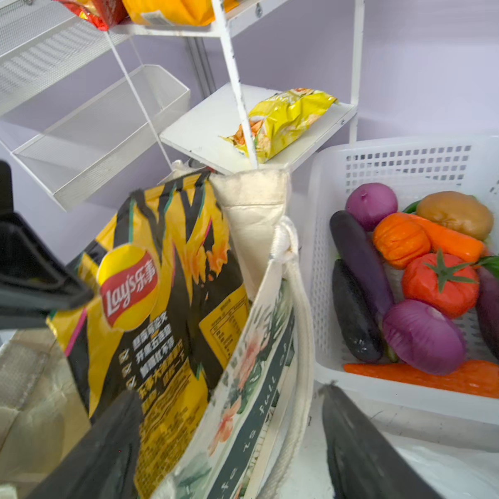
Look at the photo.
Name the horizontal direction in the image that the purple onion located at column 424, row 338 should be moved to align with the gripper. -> left
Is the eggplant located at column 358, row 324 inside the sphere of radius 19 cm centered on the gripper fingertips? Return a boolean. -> false
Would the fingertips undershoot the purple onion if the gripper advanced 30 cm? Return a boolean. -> false
